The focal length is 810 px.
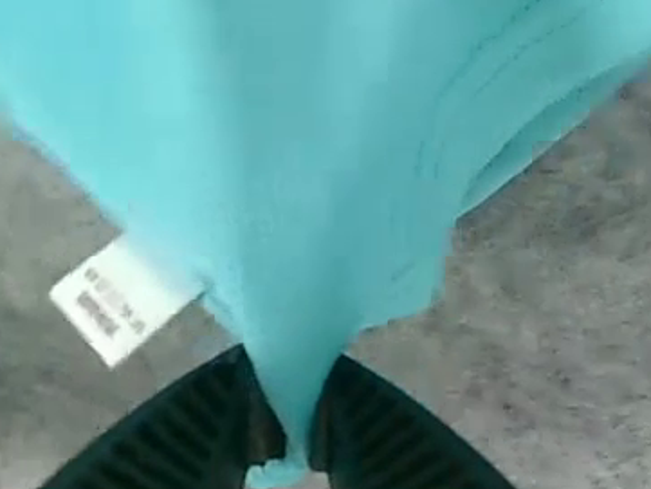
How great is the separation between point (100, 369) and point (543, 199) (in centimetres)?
12.9

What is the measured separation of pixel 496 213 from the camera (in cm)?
18.4

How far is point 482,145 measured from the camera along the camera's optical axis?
151mm

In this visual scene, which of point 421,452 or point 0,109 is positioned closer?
point 421,452

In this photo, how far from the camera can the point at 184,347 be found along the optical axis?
8.59 inches

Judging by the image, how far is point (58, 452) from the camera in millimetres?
247

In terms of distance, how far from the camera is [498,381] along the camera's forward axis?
208 millimetres

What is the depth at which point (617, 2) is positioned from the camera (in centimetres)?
14.2

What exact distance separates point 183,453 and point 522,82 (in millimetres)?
88

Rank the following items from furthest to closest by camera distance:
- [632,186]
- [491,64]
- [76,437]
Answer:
[76,437]
[632,186]
[491,64]

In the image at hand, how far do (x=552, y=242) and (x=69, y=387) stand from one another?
0.139m

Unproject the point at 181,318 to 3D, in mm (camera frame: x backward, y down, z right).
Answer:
(-213, 19, -38)

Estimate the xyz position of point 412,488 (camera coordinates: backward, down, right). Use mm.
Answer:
(-99, 29, 10)

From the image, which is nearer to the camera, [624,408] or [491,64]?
[491,64]

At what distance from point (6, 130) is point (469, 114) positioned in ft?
0.363

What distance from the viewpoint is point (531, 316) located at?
196 mm

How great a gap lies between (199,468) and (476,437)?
0.431 ft

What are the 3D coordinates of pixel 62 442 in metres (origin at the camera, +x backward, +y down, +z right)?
(-0.245, 0.059, -0.078)

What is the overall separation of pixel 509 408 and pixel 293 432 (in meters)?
0.103

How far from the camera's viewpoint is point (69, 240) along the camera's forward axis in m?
0.206

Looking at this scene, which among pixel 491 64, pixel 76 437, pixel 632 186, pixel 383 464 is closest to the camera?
pixel 383 464

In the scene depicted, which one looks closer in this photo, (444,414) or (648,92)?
(648,92)

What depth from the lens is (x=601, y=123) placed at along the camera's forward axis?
16.9 centimetres
